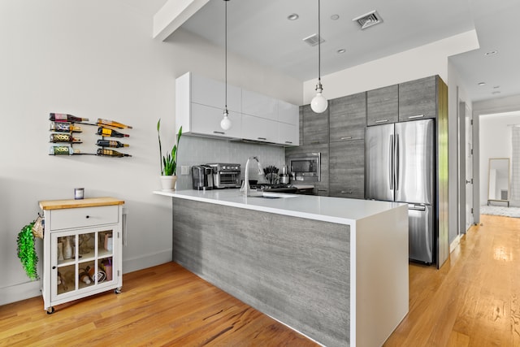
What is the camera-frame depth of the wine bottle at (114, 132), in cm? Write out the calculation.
Edges: (97, 130), (129, 136)
Real size across the line of sight ≈ 34.1 cm
Apparent size = √((129 - 97)² + (136 - 130)²) = 33 px
Focal length ≈ 270 px
Distance from the camera = focal length × real size / apparent size = 270 × 34.1 / 33 = 279.0 cm
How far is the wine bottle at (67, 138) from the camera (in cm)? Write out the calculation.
Edges: (49, 139), (80, 139)
Real size across the line of sight ≈ 29.1 cm
Apparent size = 80 - 49 = 31 px
Distance from the camera = focal length × real size / apparent size = 270 × 29.1 / 31 = 253.5 cm
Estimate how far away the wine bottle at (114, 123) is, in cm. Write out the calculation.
Edges: (97, 121), (132, 127)
Real size across the line of sight ≈ 38.0 cm
Apparent size = √((132 - 97)² + (127 - 121)²) = 36 px
Distance from the camera = focal length × real size / apparent size = 270 × 38.0 / 36 = 285.0 cm
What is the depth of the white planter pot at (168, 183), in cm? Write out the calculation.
Edges: (160, 178), (176, 178)
Real size across the line of sight ≈ 19.4 cm
Apparent size = 176 - 160 = 16 px
Distance from the camera = focal length × real size / apparent size = 270 × 19.4 / 16 = 327.4 cm
